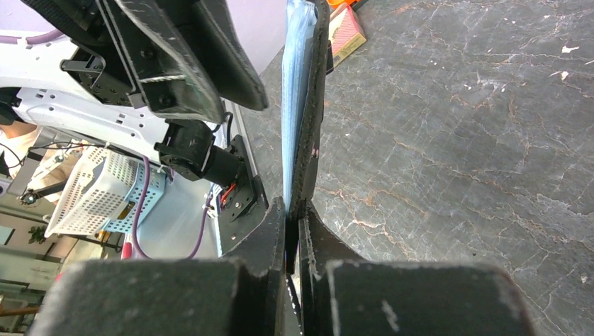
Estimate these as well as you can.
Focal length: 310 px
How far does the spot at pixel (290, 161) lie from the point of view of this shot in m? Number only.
0.102

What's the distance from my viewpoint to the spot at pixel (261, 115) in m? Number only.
0.614

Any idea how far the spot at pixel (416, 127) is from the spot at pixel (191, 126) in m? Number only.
0.340

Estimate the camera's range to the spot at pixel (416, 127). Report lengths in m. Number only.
0.330

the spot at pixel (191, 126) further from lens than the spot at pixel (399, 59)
yep

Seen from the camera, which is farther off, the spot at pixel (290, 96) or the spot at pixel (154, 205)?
spot at pixel (154, 205)

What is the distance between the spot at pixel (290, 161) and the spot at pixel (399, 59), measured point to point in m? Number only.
0.350

